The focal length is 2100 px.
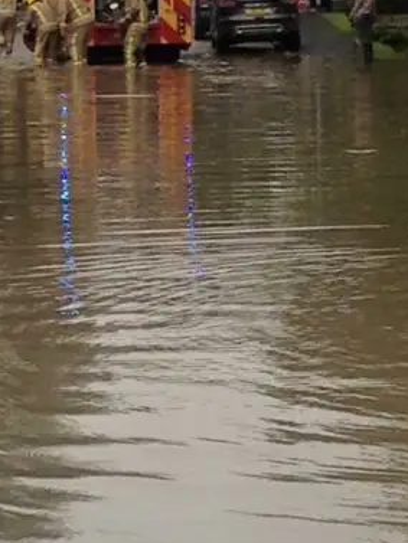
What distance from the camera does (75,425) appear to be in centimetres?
850

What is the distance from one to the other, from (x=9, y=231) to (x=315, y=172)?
14.7 feet

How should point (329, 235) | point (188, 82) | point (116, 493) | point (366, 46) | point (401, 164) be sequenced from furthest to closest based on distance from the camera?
point (366, 46)
point (188, 82)
point (401, 164)
point (329, 235)
point (116, 493)

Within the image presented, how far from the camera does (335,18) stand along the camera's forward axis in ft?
199

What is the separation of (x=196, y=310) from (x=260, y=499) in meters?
3.68

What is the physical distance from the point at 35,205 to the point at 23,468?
314 inches

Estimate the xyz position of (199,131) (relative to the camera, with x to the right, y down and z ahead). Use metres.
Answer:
(-0.05, -1.51, 22.67)

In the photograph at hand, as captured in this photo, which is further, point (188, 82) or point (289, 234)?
point (188, 82)

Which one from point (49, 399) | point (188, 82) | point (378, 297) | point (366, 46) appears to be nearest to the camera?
point (49, 399)

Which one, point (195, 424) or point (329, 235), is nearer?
point (195, 424)

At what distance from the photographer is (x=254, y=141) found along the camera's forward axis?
21272 mm

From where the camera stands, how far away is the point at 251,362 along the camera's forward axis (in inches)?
380

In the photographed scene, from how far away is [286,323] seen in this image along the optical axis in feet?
34.8

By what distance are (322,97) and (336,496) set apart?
21.5m

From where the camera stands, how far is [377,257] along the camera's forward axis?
41.8 feet

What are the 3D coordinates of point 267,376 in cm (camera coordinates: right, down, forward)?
(28, 47, 935)

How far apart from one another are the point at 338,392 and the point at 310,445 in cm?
93

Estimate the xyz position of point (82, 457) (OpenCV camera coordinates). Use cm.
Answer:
(-46, 71, 800)

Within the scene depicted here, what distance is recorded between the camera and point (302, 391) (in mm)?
9060

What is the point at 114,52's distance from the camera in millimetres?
40137

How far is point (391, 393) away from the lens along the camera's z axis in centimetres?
899

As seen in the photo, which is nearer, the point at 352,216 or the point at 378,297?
the point at 378,297

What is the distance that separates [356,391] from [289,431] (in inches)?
30.2
